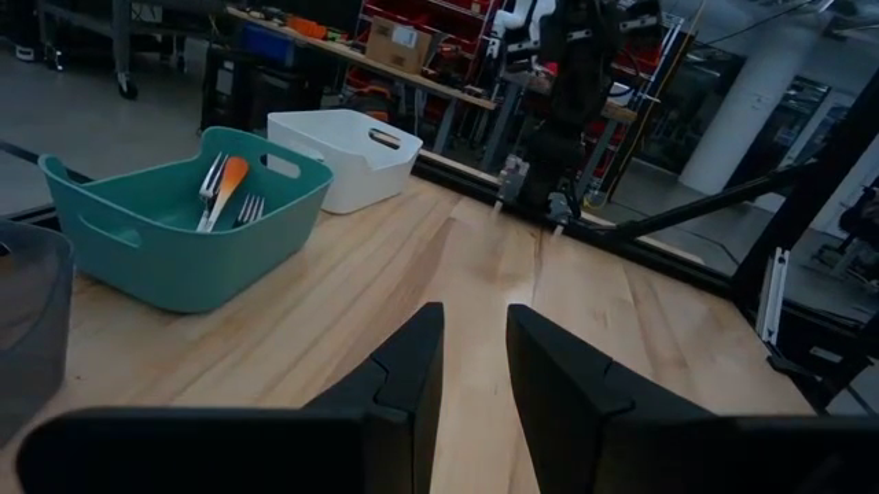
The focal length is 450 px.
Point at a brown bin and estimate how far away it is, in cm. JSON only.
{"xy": [21, 342], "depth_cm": 20.7}
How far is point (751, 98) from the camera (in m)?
4.340
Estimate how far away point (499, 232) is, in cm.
66.5
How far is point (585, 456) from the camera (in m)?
0.065
